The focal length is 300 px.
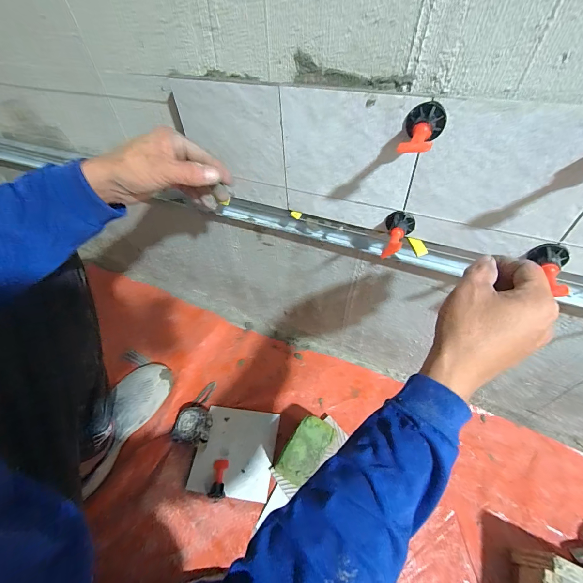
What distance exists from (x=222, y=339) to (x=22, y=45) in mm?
609

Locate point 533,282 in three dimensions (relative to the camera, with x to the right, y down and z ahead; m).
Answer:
(0.186, -0.007, 0.230)

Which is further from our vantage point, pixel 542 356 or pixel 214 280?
pixel 214 280

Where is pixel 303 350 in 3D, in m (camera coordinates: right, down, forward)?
(0.028, 0.138, 0.704)

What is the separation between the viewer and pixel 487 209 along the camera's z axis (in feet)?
0.98

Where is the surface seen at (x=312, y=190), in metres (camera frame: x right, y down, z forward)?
(0.026, -0.127, 0.376)

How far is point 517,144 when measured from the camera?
0.25 metres

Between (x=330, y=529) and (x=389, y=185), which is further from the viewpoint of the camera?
(x=389, y=185)

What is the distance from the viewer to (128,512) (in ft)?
1.71

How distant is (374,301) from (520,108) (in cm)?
32.1

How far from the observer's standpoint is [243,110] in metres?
0.34

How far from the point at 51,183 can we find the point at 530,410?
2.531 ft

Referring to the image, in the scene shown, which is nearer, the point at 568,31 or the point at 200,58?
the point at 568,31

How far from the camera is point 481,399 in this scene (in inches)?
22.38

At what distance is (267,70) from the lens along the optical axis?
0.32m

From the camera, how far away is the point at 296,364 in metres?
0.68

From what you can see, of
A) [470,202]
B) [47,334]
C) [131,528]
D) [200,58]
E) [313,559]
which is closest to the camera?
[313,559]

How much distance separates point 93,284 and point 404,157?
0.94 meters

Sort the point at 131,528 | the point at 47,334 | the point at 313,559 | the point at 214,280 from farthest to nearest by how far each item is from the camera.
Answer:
the point at 214,280, the point at 131,528, the point at 47,334, the point at 313,559

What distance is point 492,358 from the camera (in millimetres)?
220

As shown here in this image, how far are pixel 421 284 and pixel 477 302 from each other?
0.22 metres

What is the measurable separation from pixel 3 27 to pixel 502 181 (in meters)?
0.72

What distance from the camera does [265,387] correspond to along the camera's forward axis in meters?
0.65
